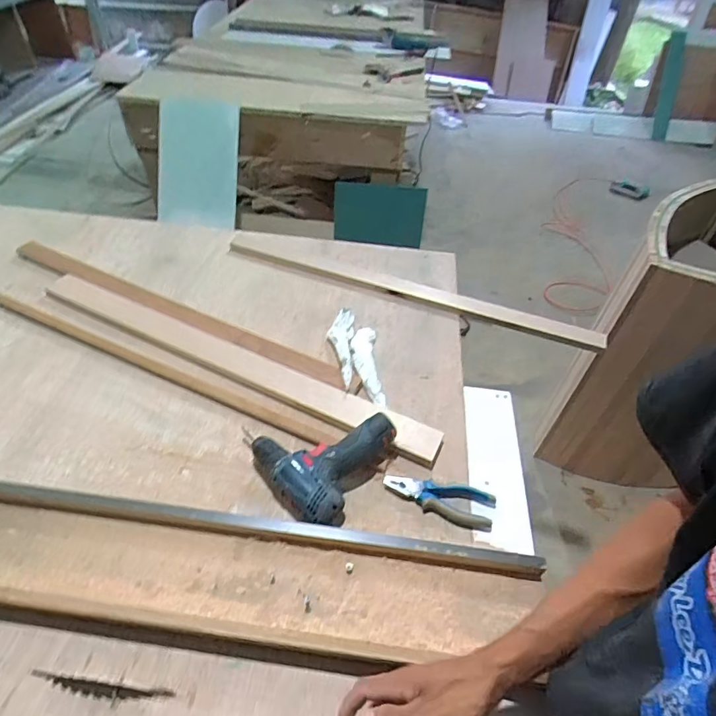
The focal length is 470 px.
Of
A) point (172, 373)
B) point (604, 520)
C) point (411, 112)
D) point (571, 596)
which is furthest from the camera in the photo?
point (411, 112)

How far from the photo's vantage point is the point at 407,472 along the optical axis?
708 millimetres

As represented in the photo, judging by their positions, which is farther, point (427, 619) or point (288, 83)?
point (288, 83)

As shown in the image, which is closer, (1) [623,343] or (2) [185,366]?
(2) [185,366]

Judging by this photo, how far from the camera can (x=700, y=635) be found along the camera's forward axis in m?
0.26

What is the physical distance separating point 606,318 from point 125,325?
1.11 metres

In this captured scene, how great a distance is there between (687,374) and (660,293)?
84.5 cm

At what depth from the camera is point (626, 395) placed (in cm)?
137.2

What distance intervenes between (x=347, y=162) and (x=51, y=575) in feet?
5.60

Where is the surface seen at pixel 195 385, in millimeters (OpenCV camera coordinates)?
(-280, 47, 802)

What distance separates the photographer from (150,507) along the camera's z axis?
61.1 cm

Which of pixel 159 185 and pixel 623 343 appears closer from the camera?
pixel 623 343

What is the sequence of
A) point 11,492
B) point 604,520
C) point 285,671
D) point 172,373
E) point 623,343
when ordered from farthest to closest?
point 604,520 > point 623,343 > point 172,373 > point 11,492 > point 285,671

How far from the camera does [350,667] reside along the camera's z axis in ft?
1.77

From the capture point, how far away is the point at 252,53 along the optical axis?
96.12 inches

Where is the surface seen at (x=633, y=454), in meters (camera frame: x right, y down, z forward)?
(0.888, 0.310, 1.500)

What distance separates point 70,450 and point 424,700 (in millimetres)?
602

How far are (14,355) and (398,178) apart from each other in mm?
1527

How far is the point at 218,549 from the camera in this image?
0.60m

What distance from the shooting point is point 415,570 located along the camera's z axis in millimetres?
600

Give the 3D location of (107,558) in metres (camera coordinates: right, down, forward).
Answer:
(-0.318, 0.255, 0.593)

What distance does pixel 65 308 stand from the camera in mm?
913

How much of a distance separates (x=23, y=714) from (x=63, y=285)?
2.433 ft
